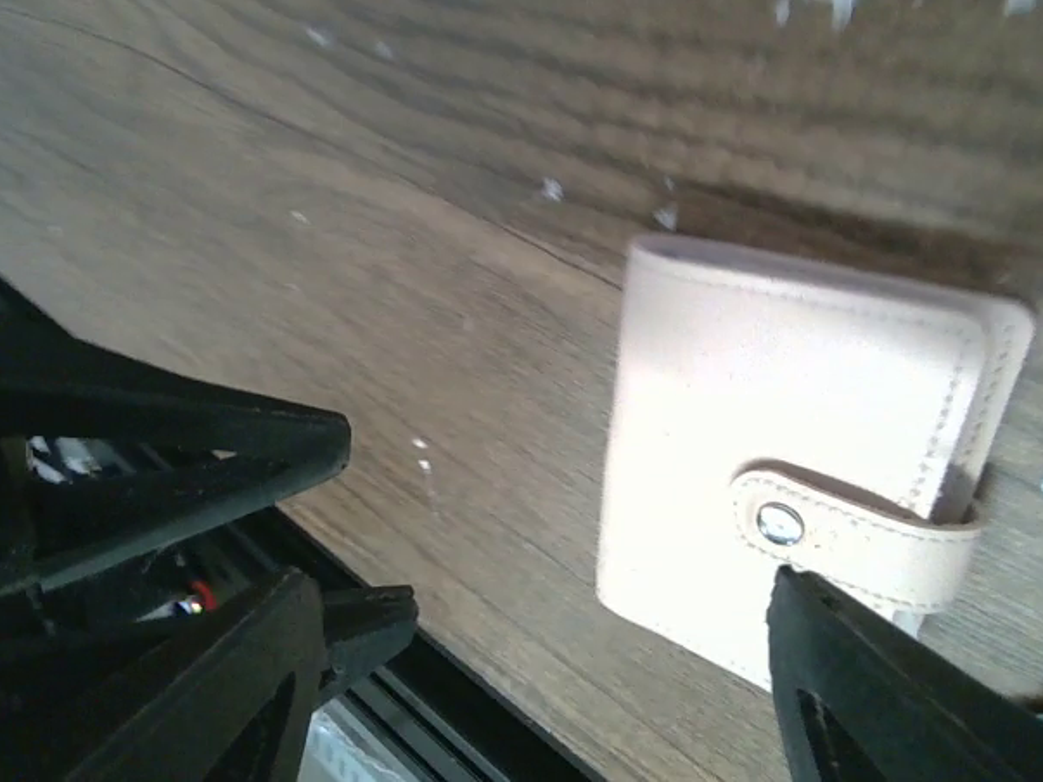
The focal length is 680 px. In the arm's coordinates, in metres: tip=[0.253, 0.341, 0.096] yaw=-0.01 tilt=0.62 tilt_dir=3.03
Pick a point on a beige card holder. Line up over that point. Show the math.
Beige card holder: pixel (805, 419)
Going straight down, the gripper lands at: (731, 427)
Gap right in the image ≈ 0.015 m
Gap up in the image ≈ 0.006 m
Image right, in the arm's axes = (cos(yaw), sin(yaw)) = (cos(-0.01), sin(-0.01)) = (1.000, -0.010)
Image up, in the arm's axes = (-sin(yaw), cos(yaw)) = (0.010, 1.000)
Move = gap right * image right + gap up * image up = 0.015 * (1.000, -0.010) + 0.006 * (0.010, 1.000) = (0.015, 0.006) m
Target = tip + move = (0.253, 0.341) + (0.015, 0.006) = (0.268, 0.347) m
Length of the move = sqrt(0.015^2 + 0.006^2) = 0.016 m
Lined up already (within 0.02 m)? 0.016 < 0.02, so yes
